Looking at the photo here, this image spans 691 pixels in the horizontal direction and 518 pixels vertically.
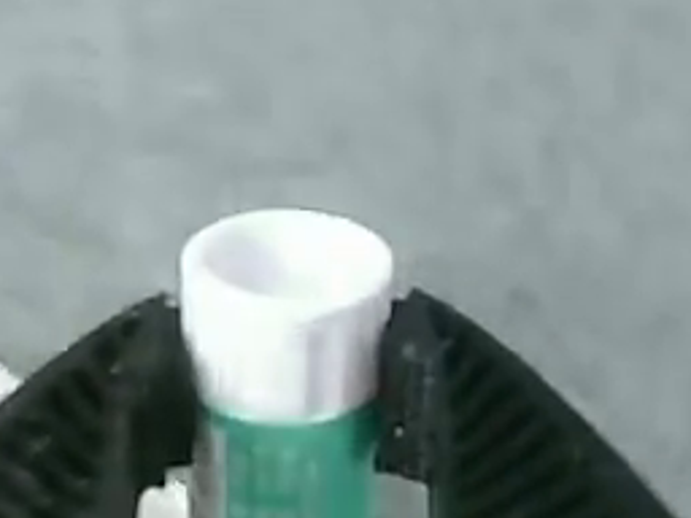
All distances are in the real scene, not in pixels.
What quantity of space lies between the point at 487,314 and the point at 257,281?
0.668ft

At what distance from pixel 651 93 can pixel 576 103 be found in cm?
2.2

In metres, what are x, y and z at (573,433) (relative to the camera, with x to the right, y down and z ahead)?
(0.020, 0.016, 0.111)

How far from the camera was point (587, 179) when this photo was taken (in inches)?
13.51

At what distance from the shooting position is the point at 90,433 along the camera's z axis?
0.366 ft

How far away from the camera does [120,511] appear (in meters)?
0.10

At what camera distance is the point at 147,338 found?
12.7 cm

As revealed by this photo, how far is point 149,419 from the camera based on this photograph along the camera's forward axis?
0.12 metres

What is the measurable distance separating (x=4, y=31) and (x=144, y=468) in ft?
0.86

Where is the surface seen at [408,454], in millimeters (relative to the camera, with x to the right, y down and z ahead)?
(7, 20, 128)

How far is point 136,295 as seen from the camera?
0.34 metres

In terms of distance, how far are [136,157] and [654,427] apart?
0.523 feet

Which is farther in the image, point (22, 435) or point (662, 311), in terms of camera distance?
point (662, 311)

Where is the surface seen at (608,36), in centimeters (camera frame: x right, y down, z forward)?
(7.7, -6.5, 35.2)

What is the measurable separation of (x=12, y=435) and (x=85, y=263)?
0.23 metres

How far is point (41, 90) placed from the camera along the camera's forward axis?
35.0 cm

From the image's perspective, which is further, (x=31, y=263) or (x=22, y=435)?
(x=31, y=263)

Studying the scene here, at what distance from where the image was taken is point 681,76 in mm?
350

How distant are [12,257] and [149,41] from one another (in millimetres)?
73

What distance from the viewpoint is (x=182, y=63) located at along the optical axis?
0.35 metres
